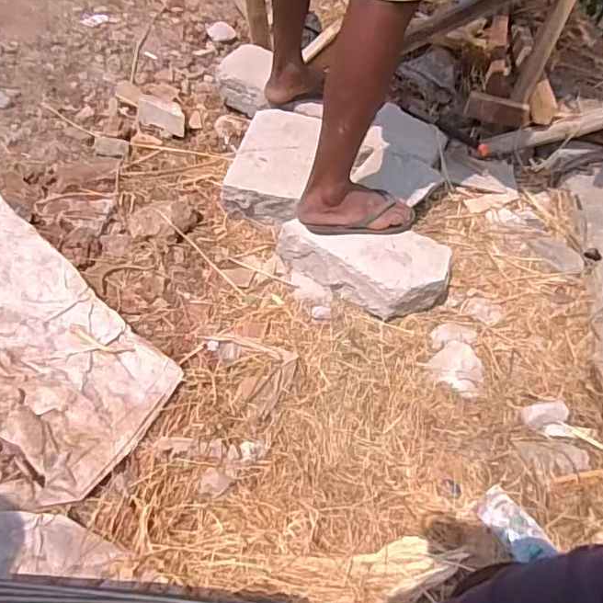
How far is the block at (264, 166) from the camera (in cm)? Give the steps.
Edge pixels: (286, 111), (253, 220)
True size ≈ 26.4 cm
Size in pixels = √((286 - 253)² + (220 - 111)²) = 114 px
Focal length ≈ 540 px
Distance from the camera = focal length · true size / size in pixels = 540 · 26.4 / 114 = 125.1 cm
